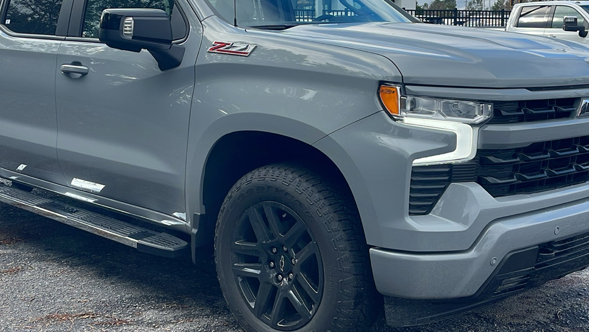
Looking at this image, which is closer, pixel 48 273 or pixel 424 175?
pixel 424 175

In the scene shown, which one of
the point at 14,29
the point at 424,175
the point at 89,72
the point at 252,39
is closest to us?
the point at 424,175

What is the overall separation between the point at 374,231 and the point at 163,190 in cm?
127

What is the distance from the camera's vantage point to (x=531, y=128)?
2.92m

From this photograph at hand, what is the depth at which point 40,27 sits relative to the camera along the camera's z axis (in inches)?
178

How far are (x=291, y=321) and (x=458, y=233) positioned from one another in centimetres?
89

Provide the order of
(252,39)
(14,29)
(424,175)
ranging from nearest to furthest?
(424,175) → (252,39) → (14,29)

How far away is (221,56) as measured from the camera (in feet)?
11.1

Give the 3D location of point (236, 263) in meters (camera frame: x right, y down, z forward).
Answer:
(-0.26, 0.44, 3.39)

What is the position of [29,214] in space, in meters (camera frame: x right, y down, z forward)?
(-2.14, 0.39, 6.02)

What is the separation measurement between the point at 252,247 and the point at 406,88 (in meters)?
1.00

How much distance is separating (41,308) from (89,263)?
0.79 meters

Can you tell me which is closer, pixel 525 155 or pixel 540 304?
pixel 525 155

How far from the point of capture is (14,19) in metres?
4.76

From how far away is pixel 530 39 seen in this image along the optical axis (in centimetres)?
354

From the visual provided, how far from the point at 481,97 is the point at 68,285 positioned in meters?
2.63

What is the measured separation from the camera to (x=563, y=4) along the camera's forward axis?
14967 millimetres

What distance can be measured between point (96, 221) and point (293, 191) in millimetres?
1479

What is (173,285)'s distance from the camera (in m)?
4.29

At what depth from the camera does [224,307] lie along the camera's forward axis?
13.0 ft

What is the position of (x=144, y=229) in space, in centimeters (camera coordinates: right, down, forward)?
(-78, 33, 391)

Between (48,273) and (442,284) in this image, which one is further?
(48,273)

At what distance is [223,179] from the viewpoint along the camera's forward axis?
142 inches
